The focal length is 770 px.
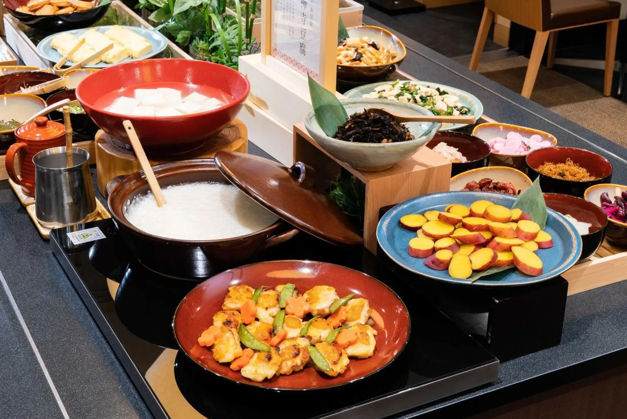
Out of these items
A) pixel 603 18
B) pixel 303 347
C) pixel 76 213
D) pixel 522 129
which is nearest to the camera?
pixel 303 347

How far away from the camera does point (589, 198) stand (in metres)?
1.29

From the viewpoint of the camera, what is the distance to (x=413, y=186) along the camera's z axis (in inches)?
46.7

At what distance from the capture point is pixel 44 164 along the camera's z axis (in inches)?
52.6

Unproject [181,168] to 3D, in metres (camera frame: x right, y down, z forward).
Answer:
(-0.22, -0.07, 1.28)

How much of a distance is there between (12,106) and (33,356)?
776 mm

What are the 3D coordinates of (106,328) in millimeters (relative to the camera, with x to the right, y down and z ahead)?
(-280, 161, 1038)

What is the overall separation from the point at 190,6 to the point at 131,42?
0.19 meters

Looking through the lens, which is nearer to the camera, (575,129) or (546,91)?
(575,129)

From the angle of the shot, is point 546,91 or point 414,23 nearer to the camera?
point 546,91

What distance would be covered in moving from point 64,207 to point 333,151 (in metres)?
0.49

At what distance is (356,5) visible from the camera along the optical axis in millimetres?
2211

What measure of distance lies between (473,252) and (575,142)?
71 cm

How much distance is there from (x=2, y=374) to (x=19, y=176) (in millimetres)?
492

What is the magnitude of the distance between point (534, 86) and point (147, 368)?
3.82 m

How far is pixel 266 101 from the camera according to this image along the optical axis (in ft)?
5.22

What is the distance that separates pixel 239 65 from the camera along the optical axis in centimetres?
167

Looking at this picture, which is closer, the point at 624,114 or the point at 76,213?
the point at 76,213

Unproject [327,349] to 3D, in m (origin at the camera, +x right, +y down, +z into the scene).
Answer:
(0.02, 0.17, 0.91)

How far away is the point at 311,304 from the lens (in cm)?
100

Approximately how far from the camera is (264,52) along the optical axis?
1610 millimetres

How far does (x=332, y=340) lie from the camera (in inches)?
36.6

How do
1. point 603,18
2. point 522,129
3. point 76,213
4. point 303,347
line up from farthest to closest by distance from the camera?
1. point 603,18
2. point 522,129
3. point 76,213
4. point 303,347
